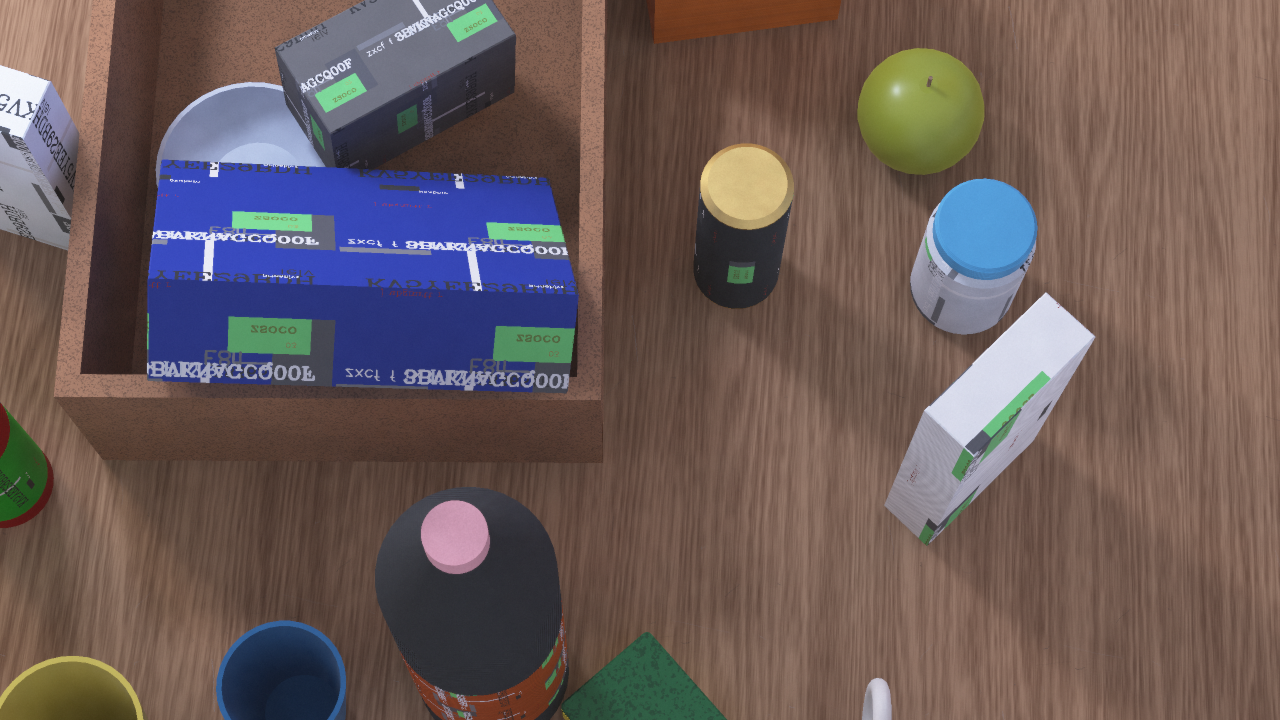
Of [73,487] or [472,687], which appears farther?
[73,487]

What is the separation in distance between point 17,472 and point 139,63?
0.27 meters

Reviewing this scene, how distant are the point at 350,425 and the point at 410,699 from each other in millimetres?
164

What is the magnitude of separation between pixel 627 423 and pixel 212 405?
255mm

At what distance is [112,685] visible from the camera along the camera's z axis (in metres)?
1.18

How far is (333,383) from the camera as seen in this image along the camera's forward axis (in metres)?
1.17

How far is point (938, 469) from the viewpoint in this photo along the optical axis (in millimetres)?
1174

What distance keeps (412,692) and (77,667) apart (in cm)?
19.8

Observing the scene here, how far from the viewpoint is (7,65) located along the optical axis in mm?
1392

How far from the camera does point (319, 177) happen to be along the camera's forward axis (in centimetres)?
125.7

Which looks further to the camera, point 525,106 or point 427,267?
point 525,106

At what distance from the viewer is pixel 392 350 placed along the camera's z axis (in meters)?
1.17

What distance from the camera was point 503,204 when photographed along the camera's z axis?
4.114ft

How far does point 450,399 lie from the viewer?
46.97 inches

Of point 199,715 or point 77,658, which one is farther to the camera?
point 199,715

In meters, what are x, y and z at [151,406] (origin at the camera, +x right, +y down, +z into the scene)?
(-0.271, 0.026, 1.207)

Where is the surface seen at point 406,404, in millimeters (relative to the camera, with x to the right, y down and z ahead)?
(-129, 25, 1202)
